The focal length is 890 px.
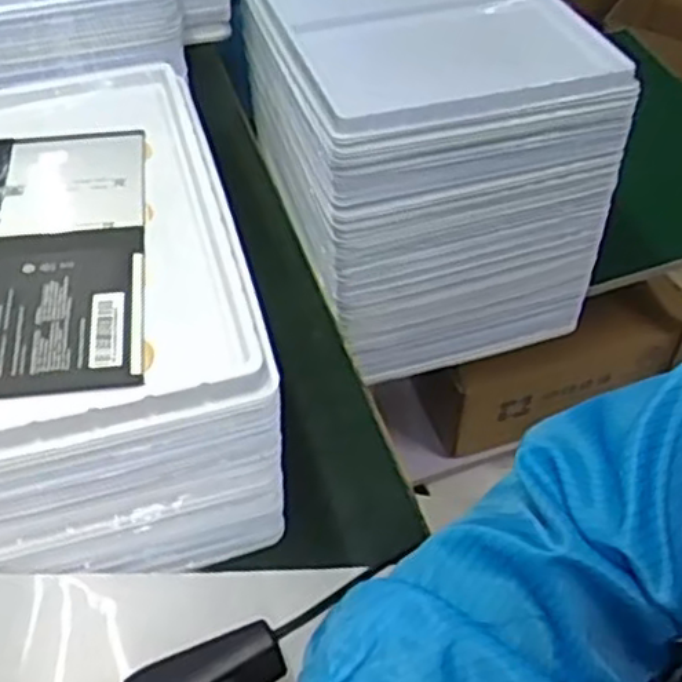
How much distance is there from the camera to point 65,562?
0.454 m

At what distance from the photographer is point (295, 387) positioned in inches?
22.42

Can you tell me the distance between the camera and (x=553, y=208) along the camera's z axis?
0.740 m

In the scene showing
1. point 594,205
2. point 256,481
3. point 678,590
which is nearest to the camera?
point 678,590

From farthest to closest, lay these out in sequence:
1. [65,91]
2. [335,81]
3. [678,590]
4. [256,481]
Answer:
[335,81], [65,91], [256,481], [678,590]

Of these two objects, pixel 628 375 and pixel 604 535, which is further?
pixel 628 375

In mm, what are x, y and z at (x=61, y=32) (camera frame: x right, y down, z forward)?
(-161, -177, 499)

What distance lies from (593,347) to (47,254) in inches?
34.71

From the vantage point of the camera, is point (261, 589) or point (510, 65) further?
point (510, 65)

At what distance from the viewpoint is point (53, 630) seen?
0.449 m

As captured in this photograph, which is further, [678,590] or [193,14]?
[193,14]

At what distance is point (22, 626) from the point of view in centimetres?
43.9

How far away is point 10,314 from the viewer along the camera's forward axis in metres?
0.413

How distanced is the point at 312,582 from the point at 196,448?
4.75 inches

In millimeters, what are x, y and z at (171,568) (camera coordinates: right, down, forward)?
(-90, 120, 479)

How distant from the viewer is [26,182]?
0.470m

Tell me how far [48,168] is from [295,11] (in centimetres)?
33.2

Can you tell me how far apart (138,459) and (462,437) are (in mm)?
861

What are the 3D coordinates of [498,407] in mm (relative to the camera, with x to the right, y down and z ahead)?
(207, 86, 1185)

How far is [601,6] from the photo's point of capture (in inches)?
73.62

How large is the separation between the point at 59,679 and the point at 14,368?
0.526 ft

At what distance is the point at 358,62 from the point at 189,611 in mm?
432

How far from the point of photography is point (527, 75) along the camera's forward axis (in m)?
0.723
